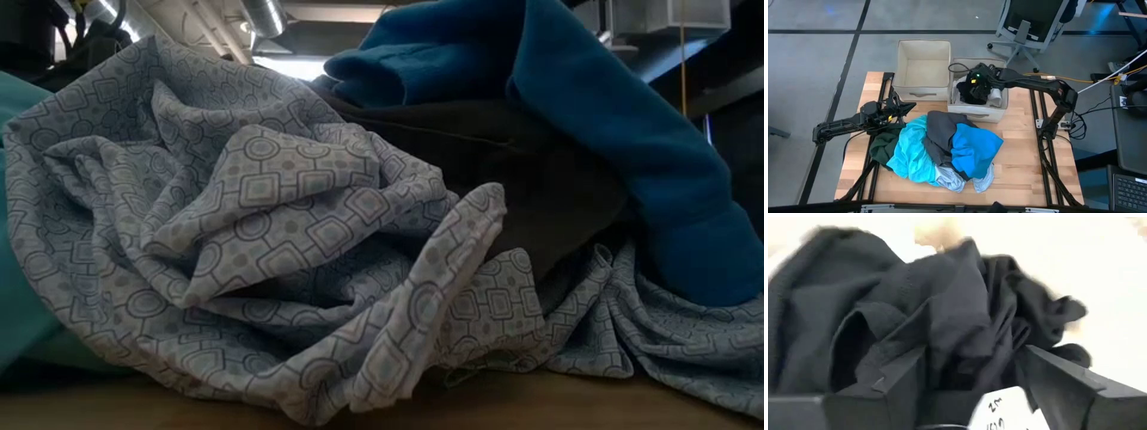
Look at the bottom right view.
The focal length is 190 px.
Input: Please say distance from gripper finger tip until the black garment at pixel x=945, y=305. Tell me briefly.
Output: The gap is 4 cm.
